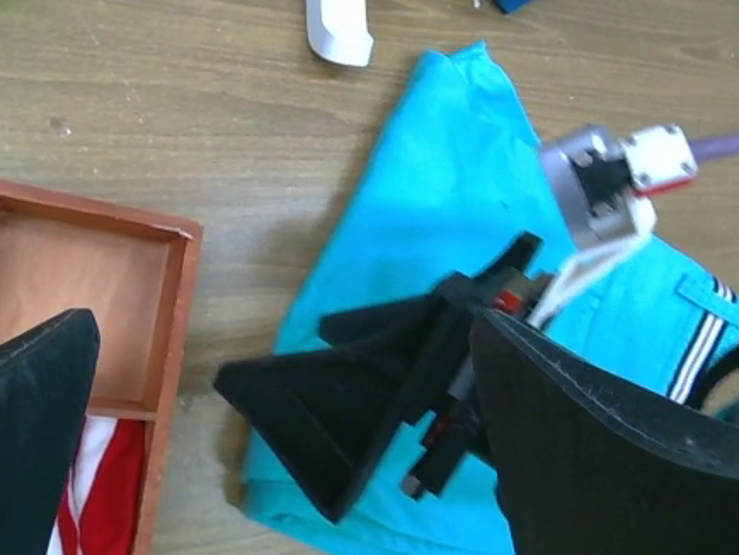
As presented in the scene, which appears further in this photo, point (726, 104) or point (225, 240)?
point (726, 104)

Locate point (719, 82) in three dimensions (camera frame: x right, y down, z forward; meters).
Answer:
(0.282, -0.159, 0.555)

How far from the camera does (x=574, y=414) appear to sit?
3.81 inches

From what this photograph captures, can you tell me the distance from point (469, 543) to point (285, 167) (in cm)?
23.4

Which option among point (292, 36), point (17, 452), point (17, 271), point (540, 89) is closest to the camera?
point (17, 452)

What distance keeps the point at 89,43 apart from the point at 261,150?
104 millimetres

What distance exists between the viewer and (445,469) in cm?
25.8

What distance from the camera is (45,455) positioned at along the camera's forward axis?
0.117 m

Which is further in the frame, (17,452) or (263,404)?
(263,404)

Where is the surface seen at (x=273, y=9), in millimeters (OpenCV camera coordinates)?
(-55, -154, 371)

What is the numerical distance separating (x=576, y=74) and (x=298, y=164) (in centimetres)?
22.9

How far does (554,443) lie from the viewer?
10.5 centimetres

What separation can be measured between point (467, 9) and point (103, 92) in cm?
24.4

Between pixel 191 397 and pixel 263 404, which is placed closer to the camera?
pixel 263 404

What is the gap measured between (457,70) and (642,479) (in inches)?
13.75

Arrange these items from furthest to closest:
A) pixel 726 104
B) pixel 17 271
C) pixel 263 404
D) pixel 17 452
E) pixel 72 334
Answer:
pixel 726 104, pixel 17 271, pixel 263 404, pixel 72 334, pixel 17 452

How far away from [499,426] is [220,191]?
25.3cm

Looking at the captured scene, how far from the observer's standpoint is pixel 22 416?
0.108 metres

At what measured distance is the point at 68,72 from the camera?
1.040 feet

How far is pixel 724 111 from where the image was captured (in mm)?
554

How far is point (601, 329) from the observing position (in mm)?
433

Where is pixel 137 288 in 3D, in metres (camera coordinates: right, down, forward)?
(-0.116, 0.005, 0.324)

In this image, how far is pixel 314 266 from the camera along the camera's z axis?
1.227ft
